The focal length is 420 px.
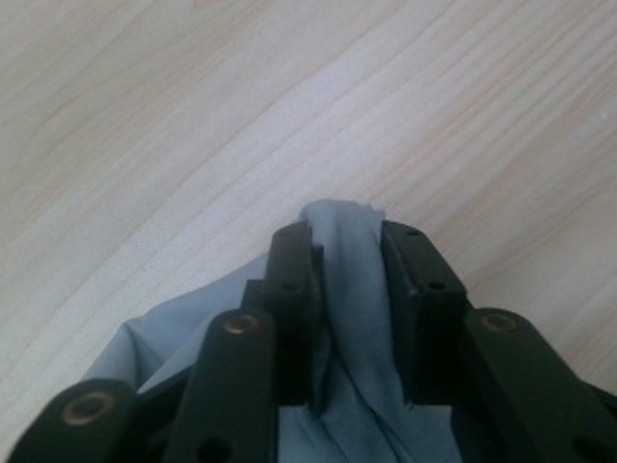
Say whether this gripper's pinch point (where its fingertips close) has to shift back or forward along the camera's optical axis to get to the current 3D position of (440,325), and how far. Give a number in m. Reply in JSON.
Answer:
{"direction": "back", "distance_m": 0.036}

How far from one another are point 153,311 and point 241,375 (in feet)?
0.345

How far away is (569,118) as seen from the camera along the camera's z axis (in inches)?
6.49

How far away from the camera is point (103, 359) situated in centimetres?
15.0

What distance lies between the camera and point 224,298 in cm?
14.9

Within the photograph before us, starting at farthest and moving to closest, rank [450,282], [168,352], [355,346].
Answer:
[168,352], [355,346], [450,282]

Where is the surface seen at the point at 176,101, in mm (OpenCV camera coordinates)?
(-51, -50, 161)

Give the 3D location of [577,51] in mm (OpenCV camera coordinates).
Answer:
(108, -72, 167)

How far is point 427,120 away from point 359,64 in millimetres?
34

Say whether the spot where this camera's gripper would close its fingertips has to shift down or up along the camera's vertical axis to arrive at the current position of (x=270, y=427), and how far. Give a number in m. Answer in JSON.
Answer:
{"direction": "down", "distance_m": 0.017}

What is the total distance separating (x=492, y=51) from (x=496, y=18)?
0.54 inches

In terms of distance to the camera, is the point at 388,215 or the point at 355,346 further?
the point at 388,215

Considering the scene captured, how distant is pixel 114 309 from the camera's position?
0.156 m

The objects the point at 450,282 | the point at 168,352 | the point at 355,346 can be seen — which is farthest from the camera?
the point at 168,352

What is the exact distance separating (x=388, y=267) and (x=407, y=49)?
10.4 centimetres

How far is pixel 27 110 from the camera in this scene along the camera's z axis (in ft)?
0.523

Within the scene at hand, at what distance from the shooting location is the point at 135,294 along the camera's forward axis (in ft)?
0.514

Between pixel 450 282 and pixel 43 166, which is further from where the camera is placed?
pixel 43 166

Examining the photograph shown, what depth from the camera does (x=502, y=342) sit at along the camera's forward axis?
67 millimetres

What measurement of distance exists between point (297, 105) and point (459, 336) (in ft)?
0.377

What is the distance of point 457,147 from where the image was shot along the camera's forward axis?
163 mm

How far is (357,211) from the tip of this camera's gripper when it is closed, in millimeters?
24

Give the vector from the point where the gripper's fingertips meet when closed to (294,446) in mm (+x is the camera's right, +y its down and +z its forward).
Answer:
(-13, 53, 3)

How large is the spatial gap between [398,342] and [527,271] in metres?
0.097

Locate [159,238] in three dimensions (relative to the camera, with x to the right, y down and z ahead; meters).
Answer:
(-0.057, 0.003, 0.158)

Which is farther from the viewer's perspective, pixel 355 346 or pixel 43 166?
pixel 43 166

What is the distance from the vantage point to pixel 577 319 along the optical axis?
6.31 inches
